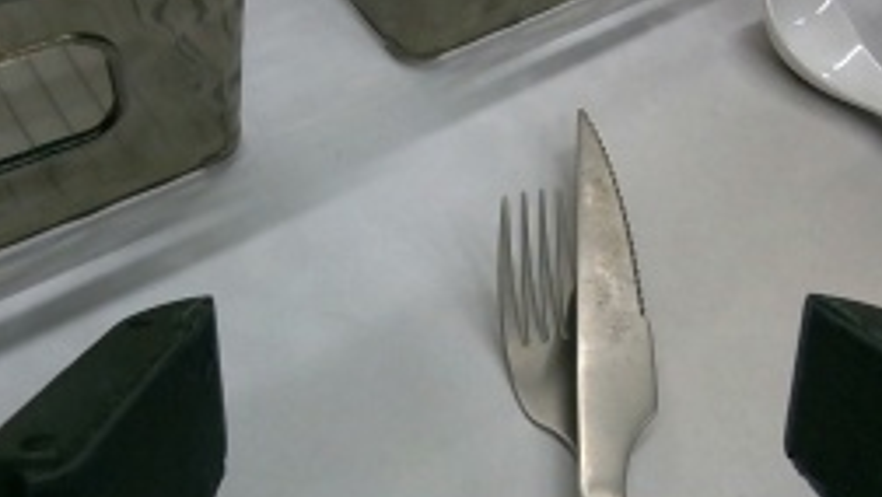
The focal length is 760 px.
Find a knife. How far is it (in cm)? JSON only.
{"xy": [614, 344], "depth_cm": 20.0}
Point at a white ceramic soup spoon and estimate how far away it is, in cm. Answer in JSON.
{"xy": [810, 29], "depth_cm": 27.9}
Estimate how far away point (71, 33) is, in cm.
14.3
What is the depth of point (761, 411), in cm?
21.3
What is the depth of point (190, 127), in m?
0.189
